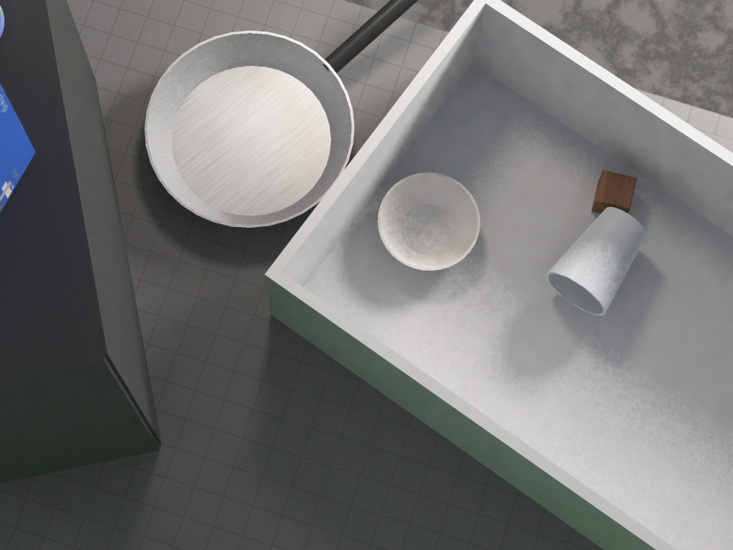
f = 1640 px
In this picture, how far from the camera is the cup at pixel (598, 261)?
5.9 feet
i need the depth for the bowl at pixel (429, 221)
6.2 feet
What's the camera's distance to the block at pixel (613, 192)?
6.1 feet
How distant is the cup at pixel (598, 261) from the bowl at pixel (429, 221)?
0.7 feet
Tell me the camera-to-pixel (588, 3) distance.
9.0 feet
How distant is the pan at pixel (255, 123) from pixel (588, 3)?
3.3 feet
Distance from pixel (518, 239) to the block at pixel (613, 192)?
0.4 feet
